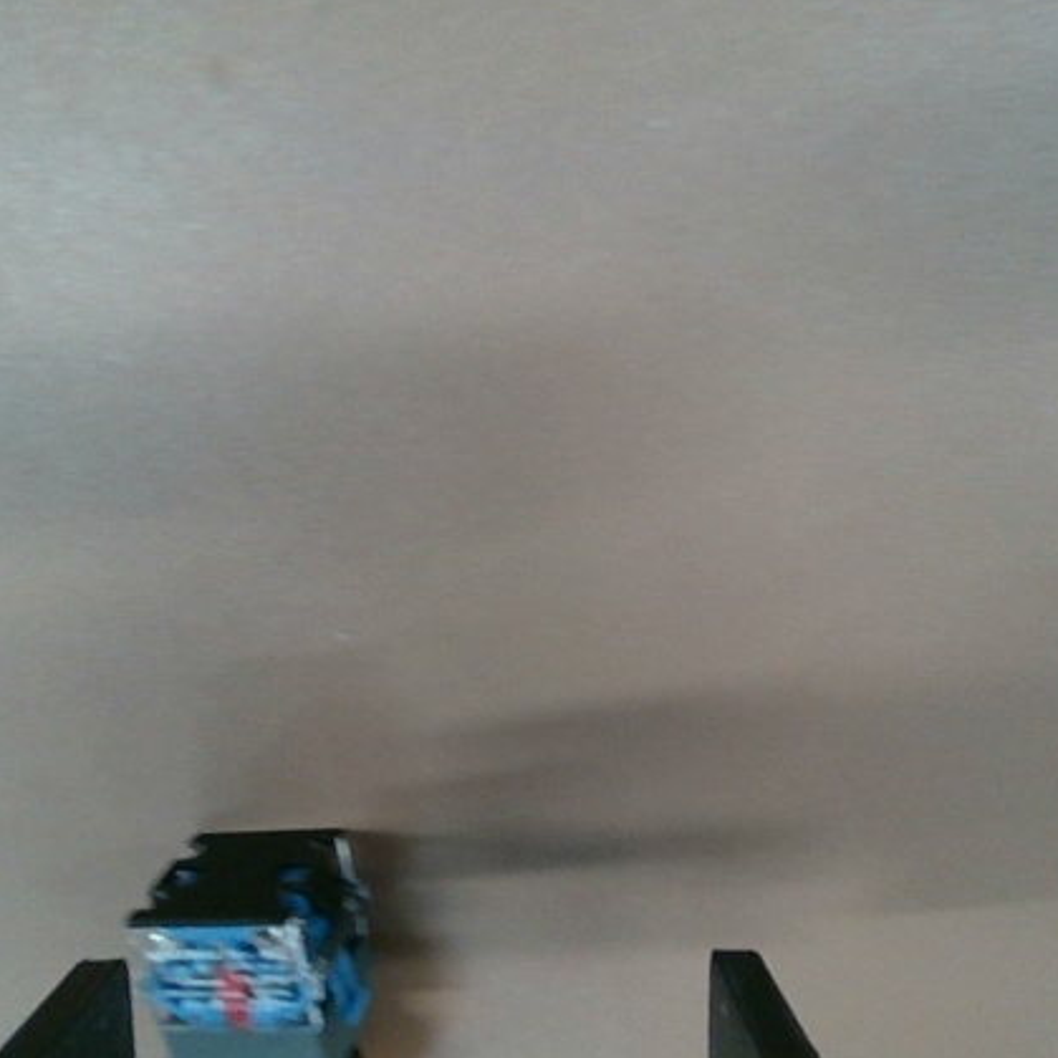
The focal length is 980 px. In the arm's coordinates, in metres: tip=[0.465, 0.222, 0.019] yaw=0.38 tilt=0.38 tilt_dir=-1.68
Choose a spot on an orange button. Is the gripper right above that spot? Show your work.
Orange button: pixel (271, 988)
Going straight down, the gripper lands at: (460, 868)
Gap right in the image: about -0.025 m
Gap up in the image: about -0.002 m
Image right, in the arm's axes = (cos(yaw), sin(yaw)) = (cos(0.38), sin(0.38)) = (0.929, 0.371)
Image up, in the arm's axes = (-sin(yaw), cos(yaw)) = (-0.371, 0.929)
Move = gap right * image right + gap up * image up = -0.025 * (0.929, 0.371) + (-0.002) * (-0.371, 0.929) = (-0.022, -0.011) m
New position = tip + move = (0.465, 0.222) + (-0.022, -0.011) = (0.443, 0.211) m
Distance to move = sqrt((-0.022)^2 + (-0.011)^2) = 0.025 m
Lined up (within 0.02 m)? 0.025 >= 0.02, so no
